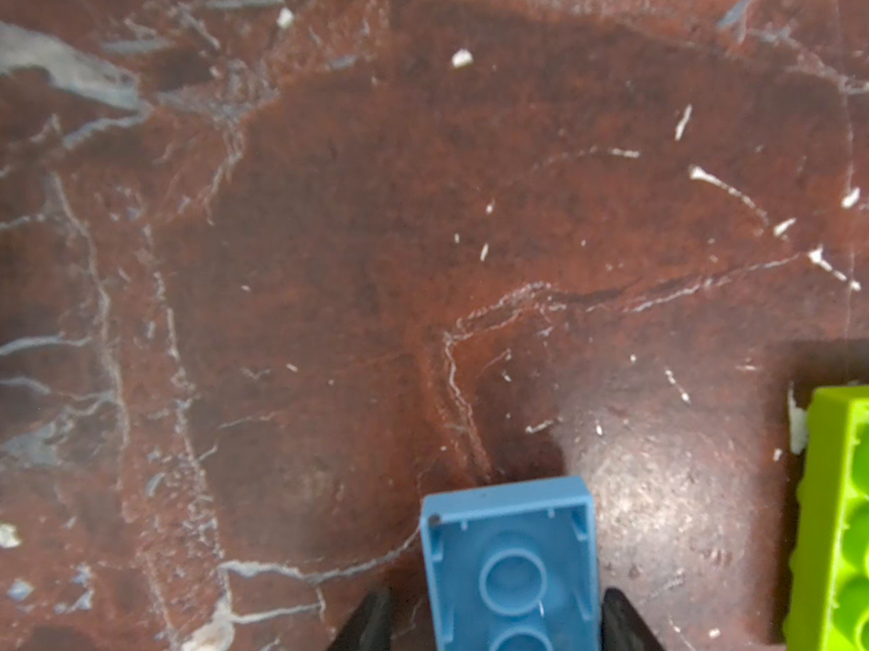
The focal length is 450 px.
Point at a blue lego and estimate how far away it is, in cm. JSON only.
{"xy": [511, 554], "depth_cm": 8.2}
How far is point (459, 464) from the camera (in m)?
0.094
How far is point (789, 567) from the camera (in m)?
0.103
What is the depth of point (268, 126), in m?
0.080
